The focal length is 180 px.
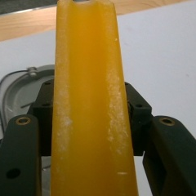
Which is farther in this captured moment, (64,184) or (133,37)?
(133,37)

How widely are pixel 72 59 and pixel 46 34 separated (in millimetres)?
187

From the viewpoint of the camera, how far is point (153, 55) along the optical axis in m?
0.28

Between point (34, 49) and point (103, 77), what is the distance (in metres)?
0.18

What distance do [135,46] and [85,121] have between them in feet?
0.74

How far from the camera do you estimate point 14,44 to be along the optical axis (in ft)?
0.74

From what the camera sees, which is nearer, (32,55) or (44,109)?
(44,109)

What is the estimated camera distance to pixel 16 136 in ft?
0.21

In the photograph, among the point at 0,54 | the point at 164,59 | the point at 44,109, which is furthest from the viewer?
the point at 164,59

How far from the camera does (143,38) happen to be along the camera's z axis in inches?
11.21

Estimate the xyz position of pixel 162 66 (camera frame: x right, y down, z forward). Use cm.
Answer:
(9.2, -4.6, 27.4)

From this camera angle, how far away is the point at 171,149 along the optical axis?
0.212 feet

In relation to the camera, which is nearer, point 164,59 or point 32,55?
point 32,55

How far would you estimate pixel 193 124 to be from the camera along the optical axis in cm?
25.0

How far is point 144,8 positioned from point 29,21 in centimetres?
19.7

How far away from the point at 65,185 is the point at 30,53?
0.20 meters

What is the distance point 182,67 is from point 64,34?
24.1cm

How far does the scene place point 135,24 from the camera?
29.2cm

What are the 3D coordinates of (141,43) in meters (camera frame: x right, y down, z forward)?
(0.065, -0.083, 0.280)

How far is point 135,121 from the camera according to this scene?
0.281ft

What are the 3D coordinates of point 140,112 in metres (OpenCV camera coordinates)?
(0.019, 0.007, 0.085)

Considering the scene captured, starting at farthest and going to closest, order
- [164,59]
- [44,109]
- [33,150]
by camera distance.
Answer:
[164,59] > [44,109] > [33,150]

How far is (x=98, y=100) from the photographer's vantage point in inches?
3.10
